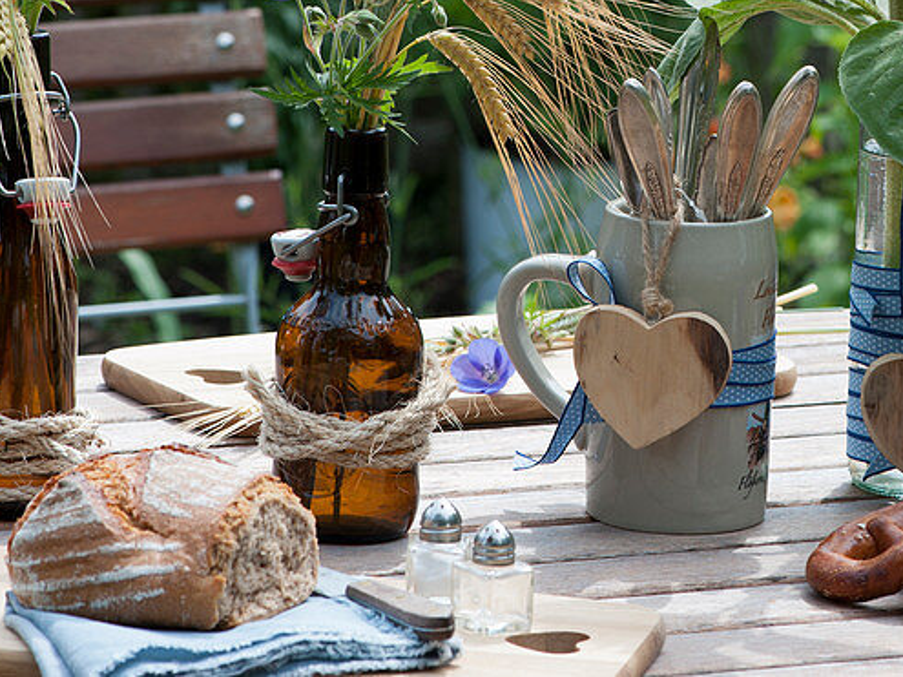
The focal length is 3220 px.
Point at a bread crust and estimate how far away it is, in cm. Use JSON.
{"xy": [163, 542], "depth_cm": 123.1}
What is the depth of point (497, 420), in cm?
154.3
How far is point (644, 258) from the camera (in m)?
1.358
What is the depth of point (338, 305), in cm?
134.1
